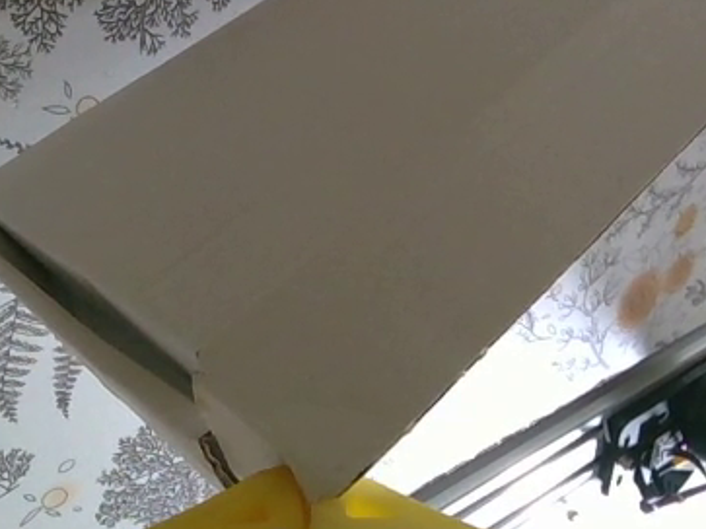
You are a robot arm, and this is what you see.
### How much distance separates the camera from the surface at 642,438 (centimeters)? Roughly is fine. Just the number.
55

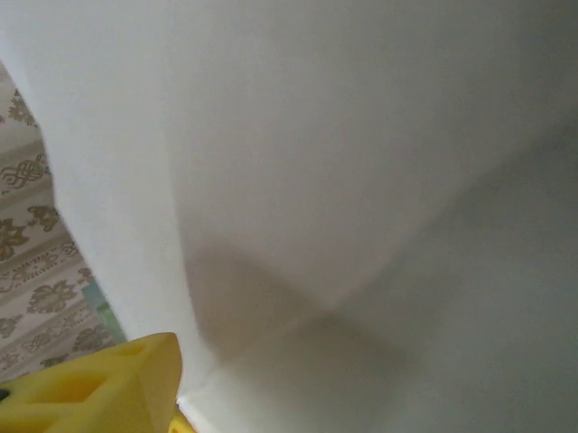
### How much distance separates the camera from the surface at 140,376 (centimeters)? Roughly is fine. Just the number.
7

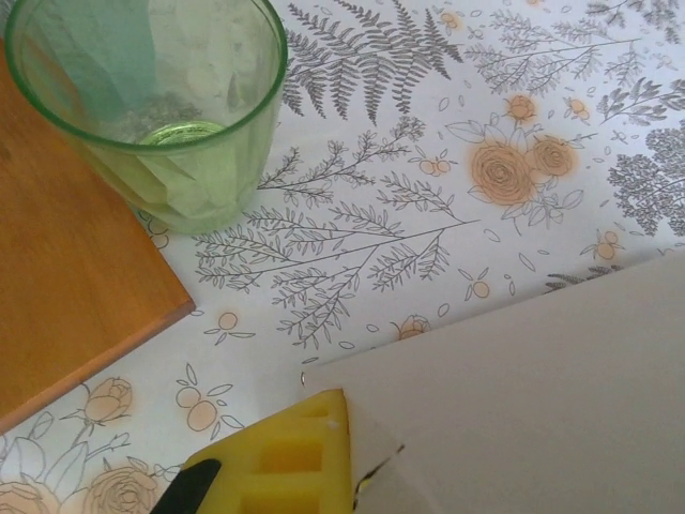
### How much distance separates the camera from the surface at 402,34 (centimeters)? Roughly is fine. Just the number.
28

